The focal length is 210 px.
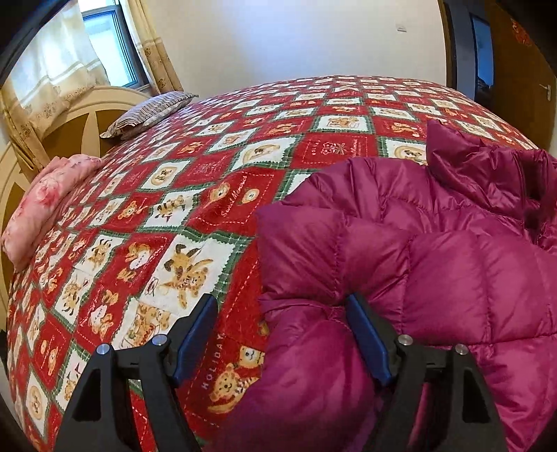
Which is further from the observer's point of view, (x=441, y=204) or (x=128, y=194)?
(x=128, y=194)

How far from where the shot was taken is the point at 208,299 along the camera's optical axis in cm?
10.5

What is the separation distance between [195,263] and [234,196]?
0.275 ft

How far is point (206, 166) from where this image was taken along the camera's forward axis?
0.301 m

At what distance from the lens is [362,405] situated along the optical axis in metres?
0.060

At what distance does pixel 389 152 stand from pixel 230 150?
236mm

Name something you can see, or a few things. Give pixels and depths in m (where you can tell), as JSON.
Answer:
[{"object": "pink folded blanket", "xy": [42, 202]}, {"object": "striped pillow", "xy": [150, 113], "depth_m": 0.902}]

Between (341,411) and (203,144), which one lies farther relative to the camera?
(203,144)

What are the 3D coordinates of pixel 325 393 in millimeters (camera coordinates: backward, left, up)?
(-64, -17, -58)

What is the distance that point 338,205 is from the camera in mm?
130

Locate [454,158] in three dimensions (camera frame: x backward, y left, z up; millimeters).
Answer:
(-131, -153, 72)

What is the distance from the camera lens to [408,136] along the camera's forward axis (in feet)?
0.787

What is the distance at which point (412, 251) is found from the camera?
0.108 m

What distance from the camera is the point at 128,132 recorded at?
0.880 meters

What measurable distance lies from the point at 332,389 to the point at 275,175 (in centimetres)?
20.5

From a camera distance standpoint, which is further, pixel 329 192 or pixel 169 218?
pixel 169 218

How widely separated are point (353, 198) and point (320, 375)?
0.340 ft

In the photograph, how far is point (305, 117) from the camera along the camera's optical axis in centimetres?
34.1
